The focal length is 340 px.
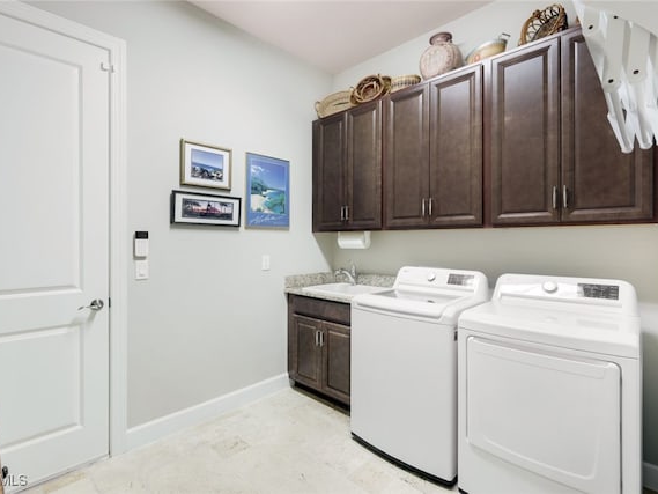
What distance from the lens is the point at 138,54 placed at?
2.03 metres

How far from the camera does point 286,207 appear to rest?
290cm

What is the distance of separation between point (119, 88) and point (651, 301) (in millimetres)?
3147

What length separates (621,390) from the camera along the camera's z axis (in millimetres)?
1326

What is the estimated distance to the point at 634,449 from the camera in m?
1.31

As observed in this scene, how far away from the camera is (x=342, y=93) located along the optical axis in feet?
9.44

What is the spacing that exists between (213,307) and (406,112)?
6.41 ft

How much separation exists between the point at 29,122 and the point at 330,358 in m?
2.29

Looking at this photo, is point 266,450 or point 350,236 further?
point 350,236

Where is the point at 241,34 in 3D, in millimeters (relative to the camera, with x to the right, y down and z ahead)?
(-670, -1616, 2559)

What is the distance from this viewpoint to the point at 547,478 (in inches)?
57.9

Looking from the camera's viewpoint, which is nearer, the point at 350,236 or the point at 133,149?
the point at 133,149

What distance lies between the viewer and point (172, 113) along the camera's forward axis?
219 centimetres

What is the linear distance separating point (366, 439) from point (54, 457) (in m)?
1.71

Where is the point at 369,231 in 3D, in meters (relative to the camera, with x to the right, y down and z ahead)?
(0.34, -0.13, 2.93)

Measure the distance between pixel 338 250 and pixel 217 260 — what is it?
127 centimetres

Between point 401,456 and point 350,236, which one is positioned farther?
point 350,236

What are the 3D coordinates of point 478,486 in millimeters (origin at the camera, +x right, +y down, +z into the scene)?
(712, 1146, 1654)

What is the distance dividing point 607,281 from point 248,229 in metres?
2.25

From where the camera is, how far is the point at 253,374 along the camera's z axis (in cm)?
268

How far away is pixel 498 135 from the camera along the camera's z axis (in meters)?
2.03

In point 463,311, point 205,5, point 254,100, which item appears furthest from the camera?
point 254,100

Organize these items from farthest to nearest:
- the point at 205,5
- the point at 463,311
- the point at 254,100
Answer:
the point at 254,100, the point at 205,5, the point at 463,311
